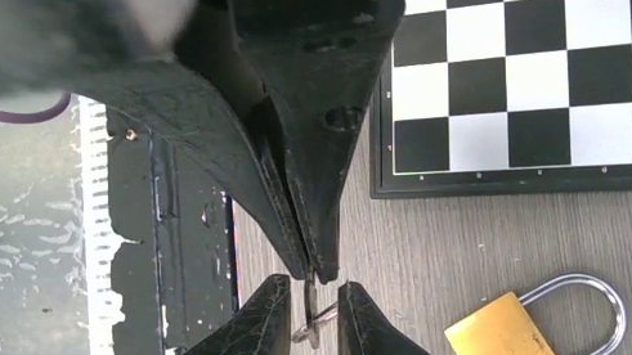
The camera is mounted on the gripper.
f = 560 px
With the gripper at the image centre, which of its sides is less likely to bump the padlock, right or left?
Left.
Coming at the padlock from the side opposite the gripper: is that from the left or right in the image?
Right.
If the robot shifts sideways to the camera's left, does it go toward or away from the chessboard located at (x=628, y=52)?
Away from.
